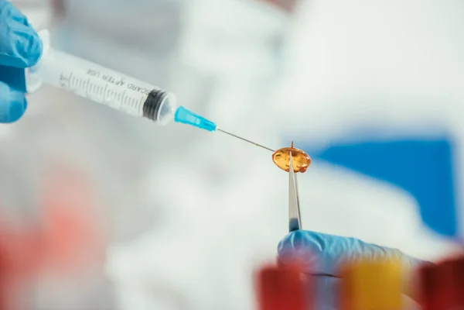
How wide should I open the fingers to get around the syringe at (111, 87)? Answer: 1.6 cm.
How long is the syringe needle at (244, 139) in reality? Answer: 2.9 cm.
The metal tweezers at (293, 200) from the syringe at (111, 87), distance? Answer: 9.9 cm.
